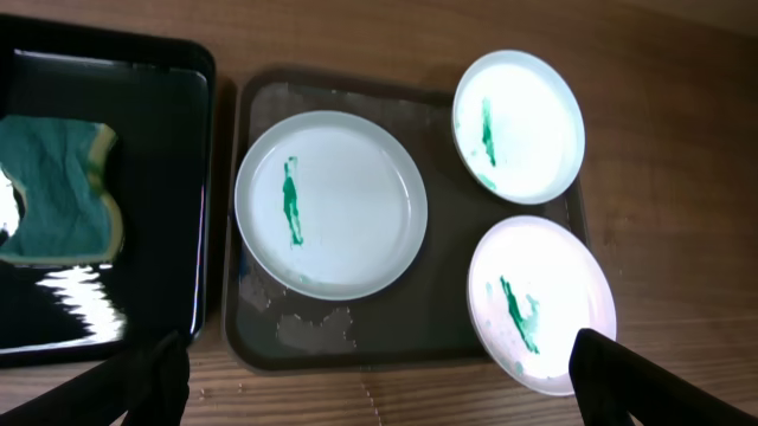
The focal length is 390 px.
Prompt: Could the gripper sweep through the whole right half of the photo and hit the green sponge?
Response: no

Prompt: Which word, right or left, makes 'the green sponge is not to the ___ of the gripper' true from the camera's view?
Response: right

